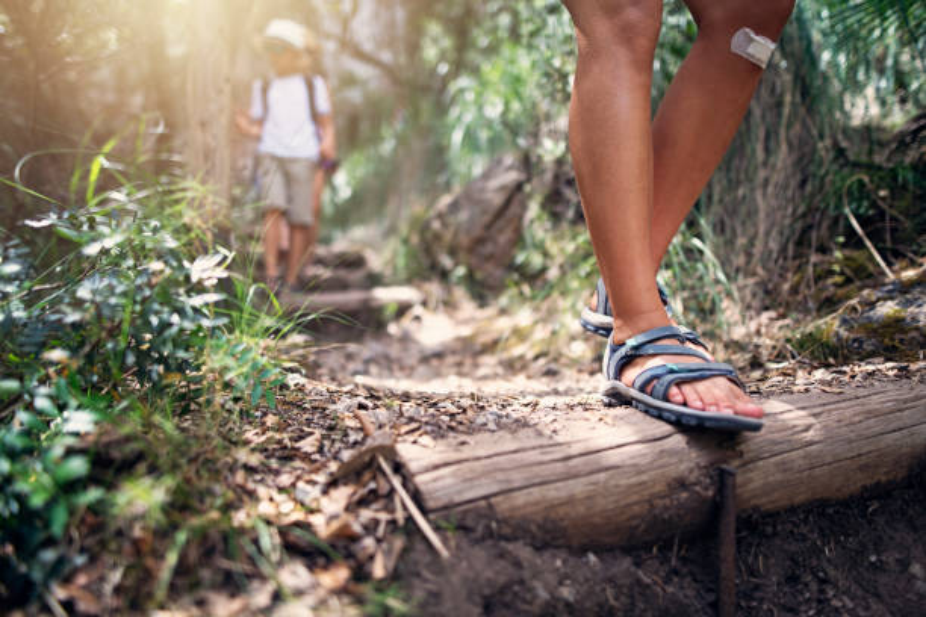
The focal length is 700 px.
What's the depth to the small stick @ (404, 493), in mm? -> 870
Need to know the nearer one: the hiking person in background @ (289, 147) or the hiking sandal @ (669, 380). -> hiking sandal
Judging from the image, how far is the small stick @ (404, 493) from the hiking sandal @ (669, 380), in mm? -> 429
Need depth of point (215, 77) from the camera. Answer in mm. -> 1775
How far is point (630, 15) from me, looking through this camera, in mm? -> 1037
What's the distance from my viewpoint to point (100, 333), in mm? -> 932
Point (651, 474): more than 2000 mm from the lens or not? -> No
